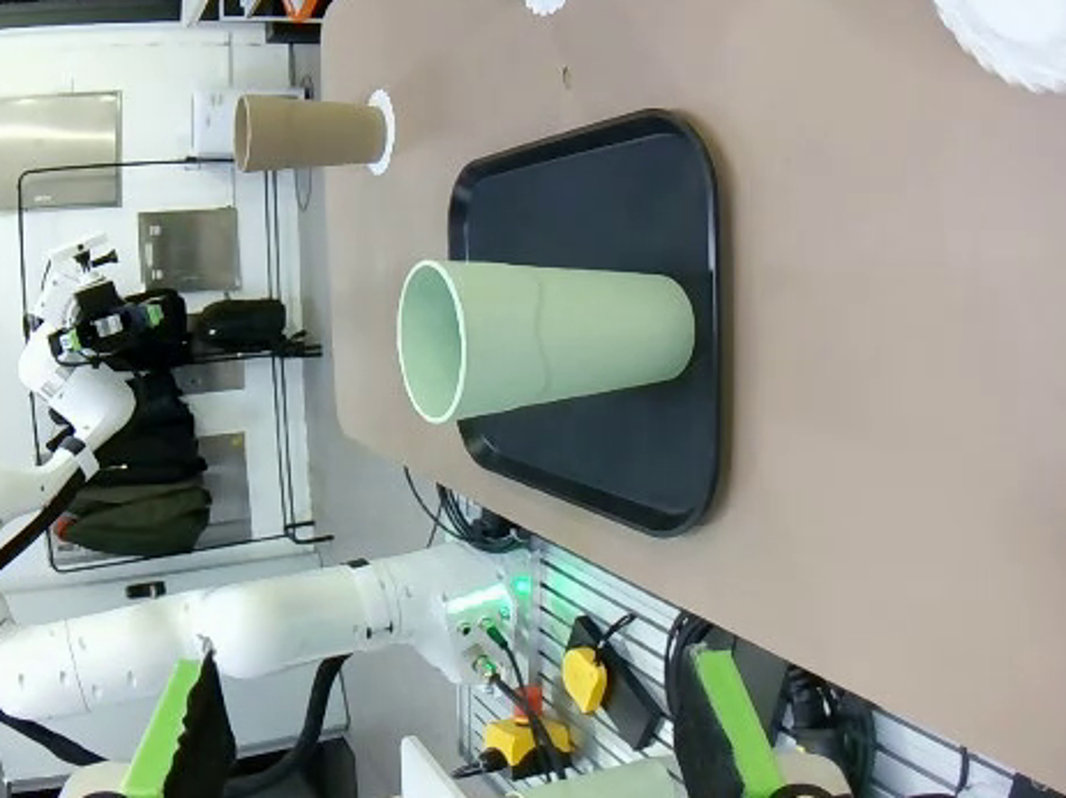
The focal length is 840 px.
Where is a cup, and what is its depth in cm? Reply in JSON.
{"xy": [497, 335], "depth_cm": 41.0}
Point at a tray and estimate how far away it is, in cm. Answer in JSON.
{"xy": [619, 194], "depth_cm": 52.3}
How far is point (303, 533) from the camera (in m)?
4.218
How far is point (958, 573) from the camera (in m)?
0.324
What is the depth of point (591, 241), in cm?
56.0
